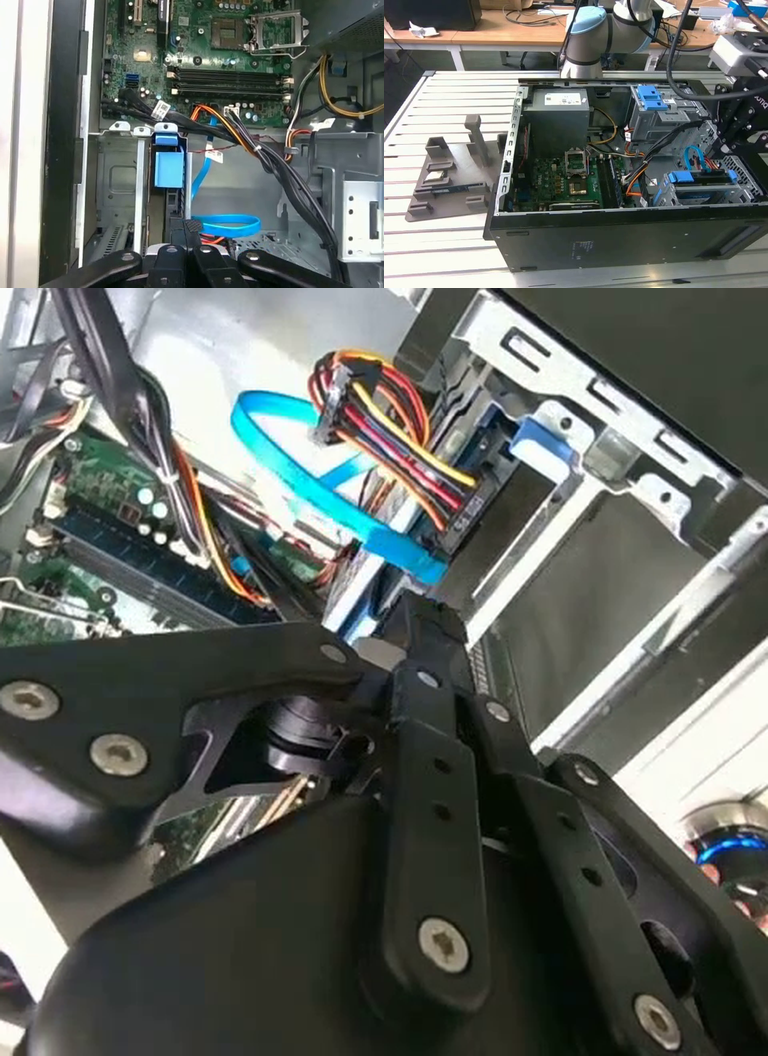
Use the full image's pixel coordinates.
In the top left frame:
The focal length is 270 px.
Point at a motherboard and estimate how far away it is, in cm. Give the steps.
Position in the image: (222, 43)
Endpoints: (106, 35), (290, 45)
Apparent span = √((290 - 106)² + (45 - 35)²) = 184 px
Physical span ≈ 23.1 cm
Distance from the camera = focal length · physical span / apparent span = 270 · 23.1 / 184 = 33.9 cm
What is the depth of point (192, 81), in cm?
33.8
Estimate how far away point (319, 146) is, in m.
0.283
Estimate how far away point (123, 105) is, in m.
0.301
